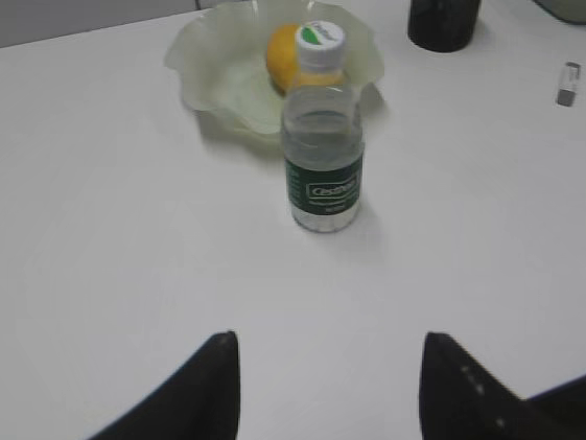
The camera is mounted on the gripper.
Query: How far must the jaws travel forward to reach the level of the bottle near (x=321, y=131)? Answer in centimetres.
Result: 25.1
